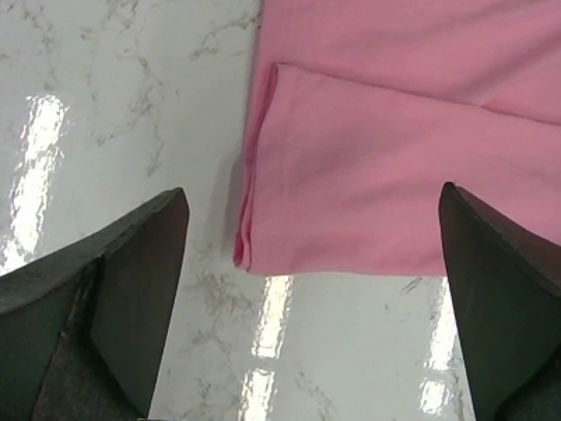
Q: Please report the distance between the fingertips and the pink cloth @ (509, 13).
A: Something like 11.6 in.
